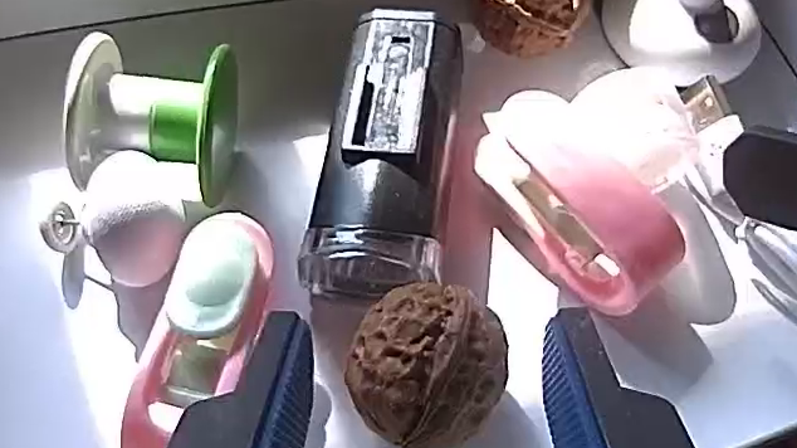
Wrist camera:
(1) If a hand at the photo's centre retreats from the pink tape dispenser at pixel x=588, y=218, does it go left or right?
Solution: Left.
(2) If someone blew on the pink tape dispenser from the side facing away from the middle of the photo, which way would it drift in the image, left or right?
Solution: Left.
